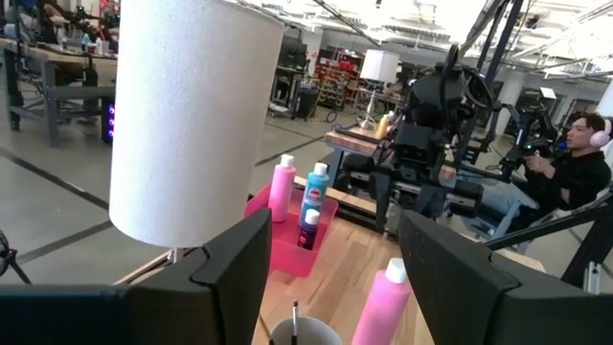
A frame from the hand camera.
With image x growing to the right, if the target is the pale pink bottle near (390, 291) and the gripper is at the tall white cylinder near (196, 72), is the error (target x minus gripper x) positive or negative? positive
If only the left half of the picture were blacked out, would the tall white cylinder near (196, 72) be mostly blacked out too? yes
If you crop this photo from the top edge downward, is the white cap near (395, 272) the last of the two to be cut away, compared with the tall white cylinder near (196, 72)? yes
